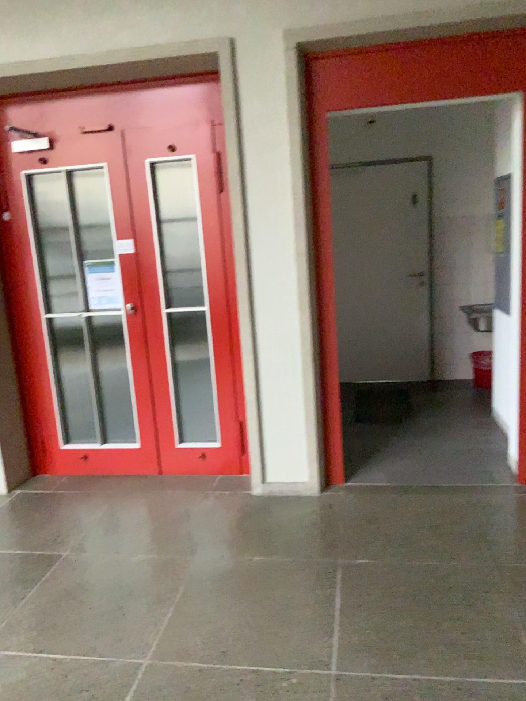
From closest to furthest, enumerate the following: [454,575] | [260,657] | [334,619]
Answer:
[260,657] → [334,619] → [454,575]

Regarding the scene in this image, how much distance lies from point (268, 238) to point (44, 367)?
66.8 inches

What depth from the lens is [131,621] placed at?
2320 mm

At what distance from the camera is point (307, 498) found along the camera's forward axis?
130 inches

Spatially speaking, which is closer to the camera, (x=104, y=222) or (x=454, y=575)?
(x=454, y=575)

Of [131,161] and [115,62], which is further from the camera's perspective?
[131,161]

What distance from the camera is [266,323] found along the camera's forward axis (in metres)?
3.19

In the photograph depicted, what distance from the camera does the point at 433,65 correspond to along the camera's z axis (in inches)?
115

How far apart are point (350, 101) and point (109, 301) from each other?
1806 mm

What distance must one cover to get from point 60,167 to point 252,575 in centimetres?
253

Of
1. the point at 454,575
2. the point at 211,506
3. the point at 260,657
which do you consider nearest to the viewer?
the point at 260,657

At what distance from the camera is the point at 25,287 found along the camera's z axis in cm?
361

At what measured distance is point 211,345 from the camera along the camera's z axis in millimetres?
3475

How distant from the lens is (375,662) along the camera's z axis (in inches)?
79.4

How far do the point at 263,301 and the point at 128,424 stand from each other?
1264 mm

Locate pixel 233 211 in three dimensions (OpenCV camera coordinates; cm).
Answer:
(-16, -71, 312)

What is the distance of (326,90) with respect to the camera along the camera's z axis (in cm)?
304

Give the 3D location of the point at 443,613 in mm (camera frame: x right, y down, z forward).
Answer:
(701, 1042, 2238)

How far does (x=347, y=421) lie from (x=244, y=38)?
2767 millimetres

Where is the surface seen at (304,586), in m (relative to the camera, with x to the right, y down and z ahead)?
(0.18, 1.04, 2.48)

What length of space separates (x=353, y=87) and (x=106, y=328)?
78.8 inches

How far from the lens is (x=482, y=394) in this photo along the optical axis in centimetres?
476

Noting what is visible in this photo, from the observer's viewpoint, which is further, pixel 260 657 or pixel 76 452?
pixel 76 452
